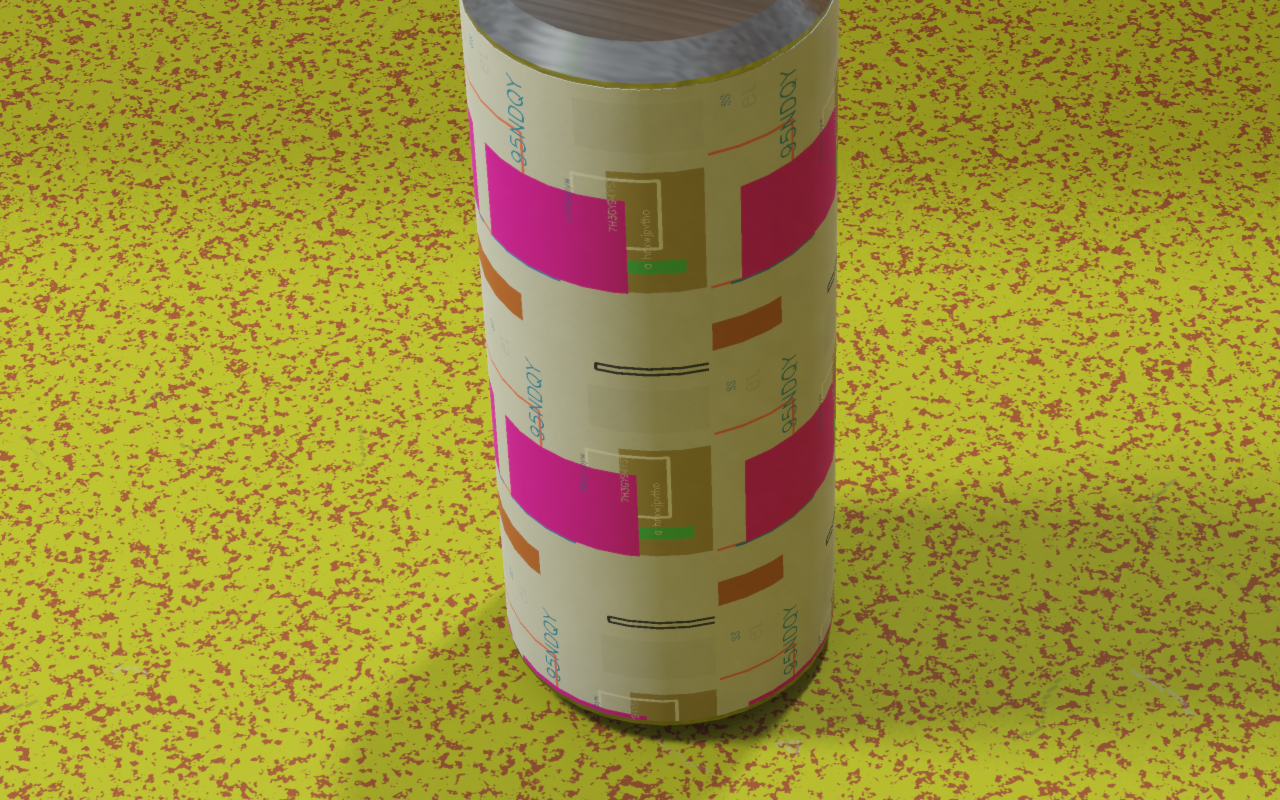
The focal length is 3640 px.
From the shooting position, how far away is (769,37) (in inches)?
19.36

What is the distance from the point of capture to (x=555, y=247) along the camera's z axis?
0.511 metres

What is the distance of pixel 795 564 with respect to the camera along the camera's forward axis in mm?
560

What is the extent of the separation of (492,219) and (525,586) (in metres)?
0.073

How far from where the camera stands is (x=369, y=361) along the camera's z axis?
644 millimetres

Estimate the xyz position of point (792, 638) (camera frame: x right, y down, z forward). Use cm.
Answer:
(2.4, 3.7, 57.0)

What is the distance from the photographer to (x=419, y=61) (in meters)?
0.710

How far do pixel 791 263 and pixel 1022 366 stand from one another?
12.8cm

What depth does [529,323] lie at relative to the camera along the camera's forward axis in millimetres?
526

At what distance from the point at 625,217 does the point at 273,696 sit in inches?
4.85

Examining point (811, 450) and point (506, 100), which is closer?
point (506, 100)

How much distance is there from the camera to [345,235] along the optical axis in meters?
0.671

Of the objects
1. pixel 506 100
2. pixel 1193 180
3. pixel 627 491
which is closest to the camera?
pixel 506 100

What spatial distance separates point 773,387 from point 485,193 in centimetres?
5.1

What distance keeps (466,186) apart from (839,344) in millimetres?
83

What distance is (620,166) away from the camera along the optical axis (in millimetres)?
497

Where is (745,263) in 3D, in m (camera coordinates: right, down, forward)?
(0.015, -0.019, 0.512)

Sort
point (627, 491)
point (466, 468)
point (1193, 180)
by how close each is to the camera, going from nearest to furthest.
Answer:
point (627, 491)
point (466, 468)
point (1193, 180)

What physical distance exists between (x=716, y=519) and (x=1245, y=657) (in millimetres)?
98

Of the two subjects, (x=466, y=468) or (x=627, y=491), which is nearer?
(x=627, y=491)

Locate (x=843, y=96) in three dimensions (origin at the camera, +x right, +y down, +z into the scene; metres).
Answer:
(0.039, -0.058, 0.698)

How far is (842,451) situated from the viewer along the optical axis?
623 millimetres
